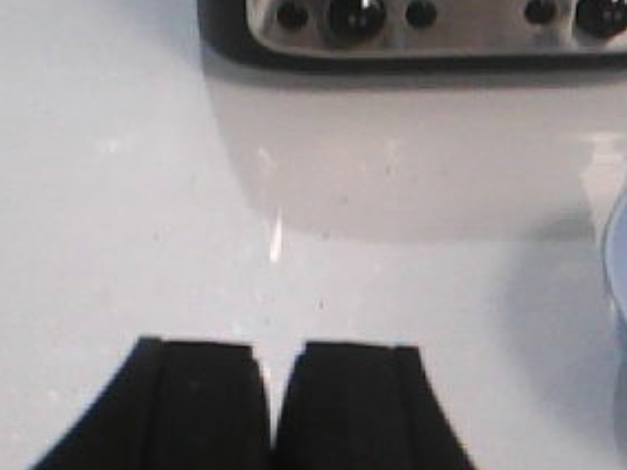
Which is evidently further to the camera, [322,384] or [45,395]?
[45,395]

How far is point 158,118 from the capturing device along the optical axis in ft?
1.724

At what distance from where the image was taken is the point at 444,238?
0.477 meters

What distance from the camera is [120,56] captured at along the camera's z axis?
55.5 centimetres

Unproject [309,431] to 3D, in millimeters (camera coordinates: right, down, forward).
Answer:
(0, 18, 101)

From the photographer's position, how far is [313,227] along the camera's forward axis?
48.2 cm

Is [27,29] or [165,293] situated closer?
[165,293]

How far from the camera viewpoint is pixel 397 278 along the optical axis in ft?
1.519

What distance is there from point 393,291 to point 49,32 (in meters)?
0.242

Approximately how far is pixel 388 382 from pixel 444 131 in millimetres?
419

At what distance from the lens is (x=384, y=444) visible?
98 mm

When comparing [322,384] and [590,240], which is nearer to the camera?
[322,384]

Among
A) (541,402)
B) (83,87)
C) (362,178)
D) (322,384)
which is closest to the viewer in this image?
(322,384)

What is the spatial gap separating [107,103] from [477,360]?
8.81 inches

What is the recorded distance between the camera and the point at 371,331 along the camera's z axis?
1.463ft

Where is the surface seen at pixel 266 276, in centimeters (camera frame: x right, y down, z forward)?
(-2.0, 1.7, 46.3)

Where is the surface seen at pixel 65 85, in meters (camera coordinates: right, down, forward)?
(-0.125, -0.075, 0.540)

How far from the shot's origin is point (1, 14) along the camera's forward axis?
22.68 inches

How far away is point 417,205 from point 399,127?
0.050 m

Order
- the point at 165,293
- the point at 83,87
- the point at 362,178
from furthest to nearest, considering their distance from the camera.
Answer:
1. the point at 83,87
2. the point at 362,178
3. the point at 165,293

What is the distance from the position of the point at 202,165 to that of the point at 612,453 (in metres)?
0.218

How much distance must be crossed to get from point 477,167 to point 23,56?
0.785 ft

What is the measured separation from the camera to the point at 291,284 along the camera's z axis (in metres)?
0.461
